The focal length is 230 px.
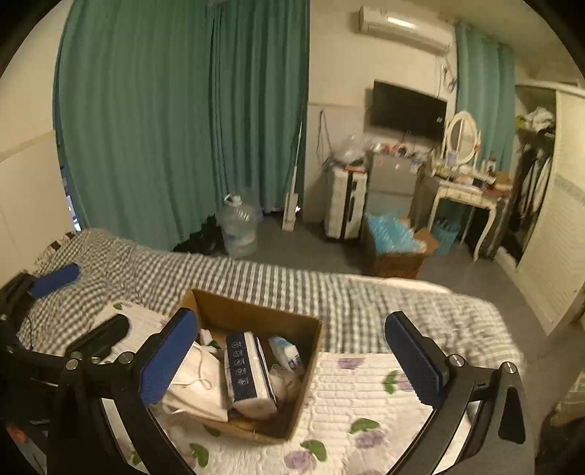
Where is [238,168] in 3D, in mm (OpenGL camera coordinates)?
(-527, 767, -2126)

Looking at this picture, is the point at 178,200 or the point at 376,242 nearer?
the point at 376,242

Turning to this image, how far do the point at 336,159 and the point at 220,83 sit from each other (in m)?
1.33

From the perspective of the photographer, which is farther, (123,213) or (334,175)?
(334,175)

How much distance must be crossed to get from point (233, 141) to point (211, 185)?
1.602 feet

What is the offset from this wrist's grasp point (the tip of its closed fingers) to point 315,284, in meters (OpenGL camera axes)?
(0.054, -0.053, -0.380)

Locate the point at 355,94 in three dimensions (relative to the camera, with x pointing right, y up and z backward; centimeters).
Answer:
(55.8, 131.4, -158.2)

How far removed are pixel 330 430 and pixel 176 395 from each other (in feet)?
0.78

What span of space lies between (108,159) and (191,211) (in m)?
1.00

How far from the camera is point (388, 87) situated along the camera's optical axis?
1.43m

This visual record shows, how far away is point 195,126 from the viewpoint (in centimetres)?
162.9

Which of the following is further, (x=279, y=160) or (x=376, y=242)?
(x=279, y=160)

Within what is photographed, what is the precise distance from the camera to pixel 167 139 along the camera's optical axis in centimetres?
131.7

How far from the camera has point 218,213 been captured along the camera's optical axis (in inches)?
66.08

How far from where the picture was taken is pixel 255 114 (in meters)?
1.84

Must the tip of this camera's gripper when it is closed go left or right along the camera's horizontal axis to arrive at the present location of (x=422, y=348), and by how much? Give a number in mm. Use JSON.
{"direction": "right", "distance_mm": 51}

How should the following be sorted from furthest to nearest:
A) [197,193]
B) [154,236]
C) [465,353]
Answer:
[197,193], [154,236], [465,353]

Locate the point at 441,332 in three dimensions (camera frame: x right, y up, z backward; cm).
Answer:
(31.6, -18.4, -37.1)

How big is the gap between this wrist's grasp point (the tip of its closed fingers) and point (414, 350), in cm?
7.3

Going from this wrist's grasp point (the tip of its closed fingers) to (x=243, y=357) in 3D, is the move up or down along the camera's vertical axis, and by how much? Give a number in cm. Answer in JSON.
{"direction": "down", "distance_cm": 11.6}

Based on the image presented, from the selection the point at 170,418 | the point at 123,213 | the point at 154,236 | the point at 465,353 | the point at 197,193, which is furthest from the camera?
the point at 197,193

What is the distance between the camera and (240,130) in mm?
1928

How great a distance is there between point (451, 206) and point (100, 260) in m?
2.62

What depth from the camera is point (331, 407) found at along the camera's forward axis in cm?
29.7

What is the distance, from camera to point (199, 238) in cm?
188.1

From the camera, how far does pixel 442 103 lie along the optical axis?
138.5 centimetres

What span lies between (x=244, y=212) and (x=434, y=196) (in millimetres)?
1544
